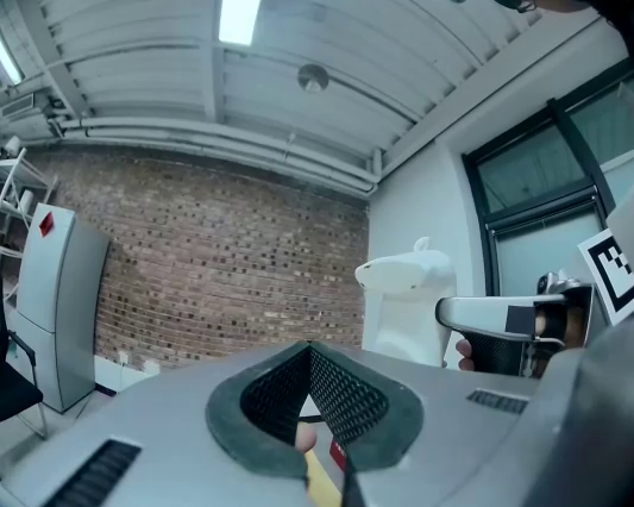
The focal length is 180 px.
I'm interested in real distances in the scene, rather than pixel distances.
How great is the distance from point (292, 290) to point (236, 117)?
5.945 ft

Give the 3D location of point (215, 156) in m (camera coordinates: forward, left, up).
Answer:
(1.544, 1.023, 1.000)

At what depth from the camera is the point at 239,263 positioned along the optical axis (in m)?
1.488

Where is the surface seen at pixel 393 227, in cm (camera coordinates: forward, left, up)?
(171.9, -76.0, 25.4)

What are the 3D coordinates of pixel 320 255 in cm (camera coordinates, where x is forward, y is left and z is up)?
(180.0, -3.7, -1.8)

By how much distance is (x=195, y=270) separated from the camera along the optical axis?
52.44 inches

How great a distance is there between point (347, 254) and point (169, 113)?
2.466 meters

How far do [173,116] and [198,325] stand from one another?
2115 mm

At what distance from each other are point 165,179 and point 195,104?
798mm

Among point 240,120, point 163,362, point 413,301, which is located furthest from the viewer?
point 240,120

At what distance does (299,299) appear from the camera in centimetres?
163.3

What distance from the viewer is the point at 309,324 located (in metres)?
1.623

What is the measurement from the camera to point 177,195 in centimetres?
136.3

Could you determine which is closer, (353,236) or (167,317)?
(167,317)

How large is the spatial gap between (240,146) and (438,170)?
1.701 meters

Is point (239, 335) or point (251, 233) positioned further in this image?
point (251, 233)

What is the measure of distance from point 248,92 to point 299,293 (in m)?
1.890

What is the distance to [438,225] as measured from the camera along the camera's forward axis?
48.33 inches

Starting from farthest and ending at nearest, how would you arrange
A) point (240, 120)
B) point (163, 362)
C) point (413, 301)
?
1. point (240, 120)
2. point (163, 362)
3. point (413, 301)

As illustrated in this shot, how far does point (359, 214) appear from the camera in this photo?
2.098 metres

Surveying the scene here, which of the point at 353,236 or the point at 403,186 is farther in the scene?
the point at 353,236

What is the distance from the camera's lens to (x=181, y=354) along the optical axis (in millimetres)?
1149

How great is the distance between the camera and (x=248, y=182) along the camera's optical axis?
5.419 feet
